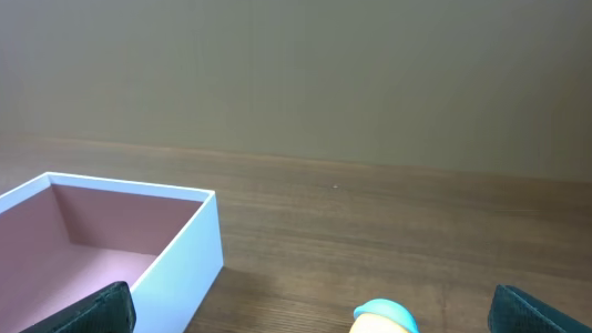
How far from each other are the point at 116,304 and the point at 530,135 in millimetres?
627

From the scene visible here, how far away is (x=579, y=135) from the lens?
0.53m

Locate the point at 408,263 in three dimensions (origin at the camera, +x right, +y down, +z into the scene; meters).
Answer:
(0.125, 0.107, 0.389)

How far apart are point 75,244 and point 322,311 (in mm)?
287

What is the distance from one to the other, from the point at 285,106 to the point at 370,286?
14.02 inches

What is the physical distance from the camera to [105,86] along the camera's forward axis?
2.220 feet

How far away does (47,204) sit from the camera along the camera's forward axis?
1.247 ft

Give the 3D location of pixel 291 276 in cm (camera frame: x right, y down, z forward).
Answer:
(-0.5, 11.4, 37.2)

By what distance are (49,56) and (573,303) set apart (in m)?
0.86

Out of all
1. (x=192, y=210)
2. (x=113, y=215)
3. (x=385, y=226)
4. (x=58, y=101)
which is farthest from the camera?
(x=58, y=101)

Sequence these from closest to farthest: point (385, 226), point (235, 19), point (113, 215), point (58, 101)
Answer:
point (113, 215), point (385, 226), point (235, 19), point (58, 101)

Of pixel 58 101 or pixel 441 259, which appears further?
pixel 58 101

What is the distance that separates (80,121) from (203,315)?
563 mm

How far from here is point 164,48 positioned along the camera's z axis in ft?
2.04

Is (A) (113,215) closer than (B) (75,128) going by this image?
Yes

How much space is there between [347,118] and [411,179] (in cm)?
14.6

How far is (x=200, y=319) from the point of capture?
12.77 inches

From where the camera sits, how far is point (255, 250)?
0.41 m

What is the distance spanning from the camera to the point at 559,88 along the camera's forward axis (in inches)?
20.25

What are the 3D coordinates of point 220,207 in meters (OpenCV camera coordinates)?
(-0.103, 0.055, 0.499)

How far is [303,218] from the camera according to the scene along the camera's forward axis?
47.2 centimetres

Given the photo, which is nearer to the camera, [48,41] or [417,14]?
[417,14]

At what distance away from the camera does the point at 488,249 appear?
0.41 metres
